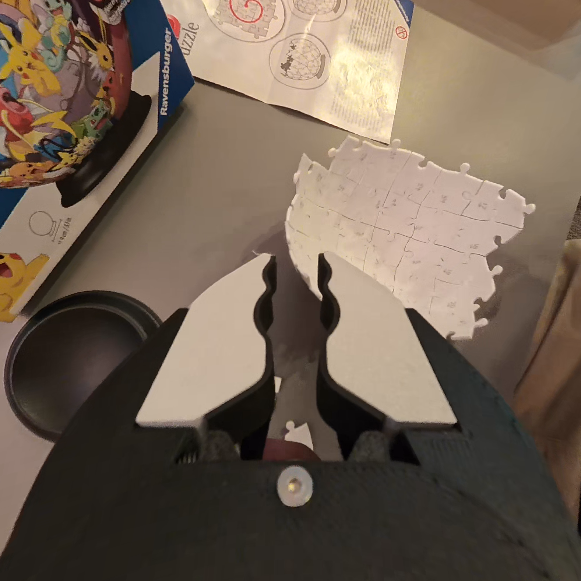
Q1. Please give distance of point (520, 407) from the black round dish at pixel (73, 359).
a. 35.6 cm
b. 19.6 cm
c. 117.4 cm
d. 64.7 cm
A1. a

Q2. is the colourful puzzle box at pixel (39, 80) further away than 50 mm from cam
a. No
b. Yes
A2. b

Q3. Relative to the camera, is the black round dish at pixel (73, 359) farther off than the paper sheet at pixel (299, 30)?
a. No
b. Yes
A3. a

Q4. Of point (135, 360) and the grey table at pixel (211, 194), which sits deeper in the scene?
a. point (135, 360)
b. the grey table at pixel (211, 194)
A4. b

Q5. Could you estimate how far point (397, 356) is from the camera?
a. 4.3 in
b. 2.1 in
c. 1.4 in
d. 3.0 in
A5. d

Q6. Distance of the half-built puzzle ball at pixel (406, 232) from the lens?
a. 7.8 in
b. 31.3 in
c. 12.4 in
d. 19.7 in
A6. a

